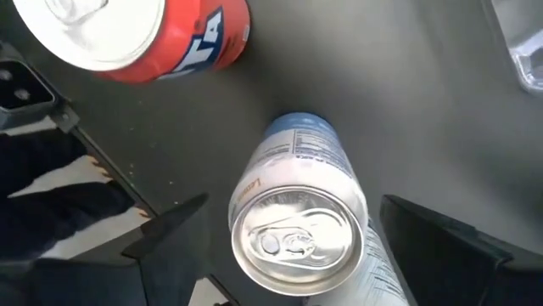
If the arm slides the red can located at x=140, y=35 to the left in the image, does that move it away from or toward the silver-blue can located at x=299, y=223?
away from
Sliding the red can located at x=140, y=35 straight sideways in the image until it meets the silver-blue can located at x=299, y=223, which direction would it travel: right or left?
right
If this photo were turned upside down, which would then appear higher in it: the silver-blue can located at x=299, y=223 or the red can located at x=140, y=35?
the silver-blue can
